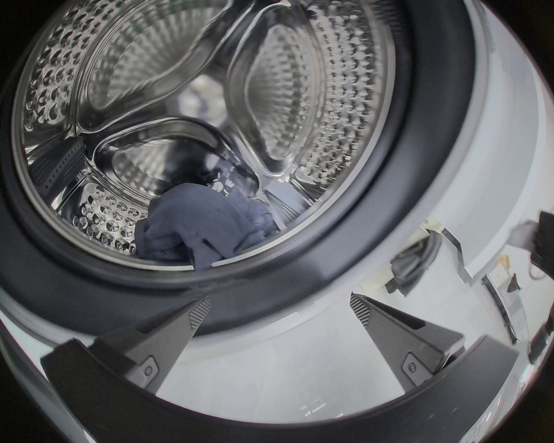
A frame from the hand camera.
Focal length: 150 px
The 3D distance between pixel column 160, row 102 and pixel column 357, row 209 comes to 327 millimeters.
Looking at pixel column 231, row 230 and pixel column 370, row 217, the one further back is pixel column 231, row 230.
The distance separating pixel column 231, row 230 and pixel column 177, row 217 is roughly 64 millimeters.
A straight line from pixel column 370, row 217 to pixel column 245, row 300 would be 144 millimeters long.
